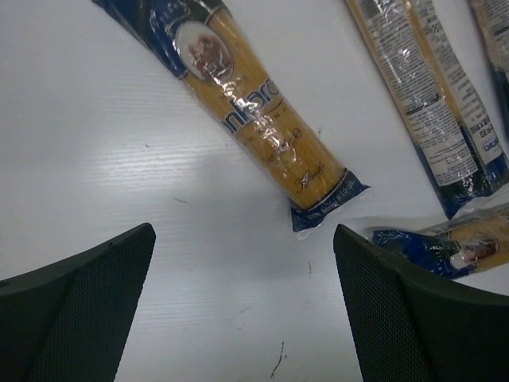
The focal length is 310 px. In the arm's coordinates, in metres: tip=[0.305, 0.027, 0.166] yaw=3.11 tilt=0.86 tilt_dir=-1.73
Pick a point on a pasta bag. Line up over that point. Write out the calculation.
Pasta bag: at (442, 111)
Spot straight below the gripper: (225, 205)
Gap right in the picture: about 0.203 m
Gap up in the picture: about 0.092 m
Picture right, in the arm's axes = (cos(yaw), sin(yaw)) = (cos(3.11), sin(3.11)) = (-1.000, 0.032)
Picture up, in the arm's axes = (-sin(yaw), cos(yaw)) = (-0.032, -1.000)
Move = gap right * picture right + gap up * picture up = 0.203 * (-1.000, 0.032) + 0.092 * (-0.032, -1.000) = (-0.206, -0.086) m
Goal = tip + move = (0.305, 0.027) + (-0.206, -0.086) = (0.099, -0.059) m
Length of the move = sqrt((-0.206)^2 + (-0.086)^2) = 0.223 m
Lined up before moving (within 0.02 m)? 0.223 >= 0.02, so no
